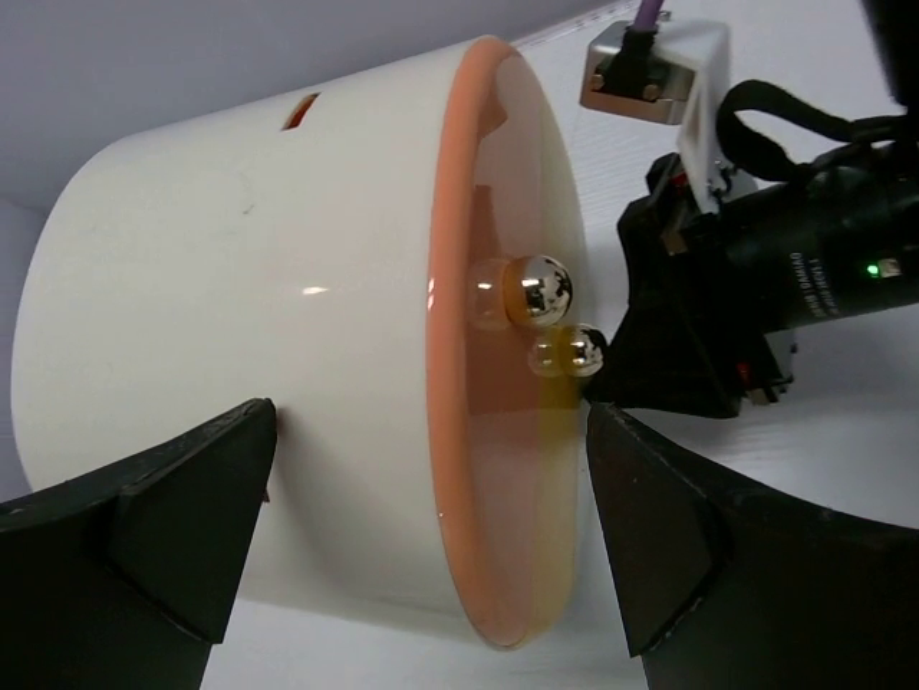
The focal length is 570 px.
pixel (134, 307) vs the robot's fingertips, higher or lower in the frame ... higher
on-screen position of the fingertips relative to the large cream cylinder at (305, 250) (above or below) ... below
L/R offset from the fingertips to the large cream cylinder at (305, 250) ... 2.8cm left
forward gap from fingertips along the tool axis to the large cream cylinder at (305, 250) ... 1.9cm
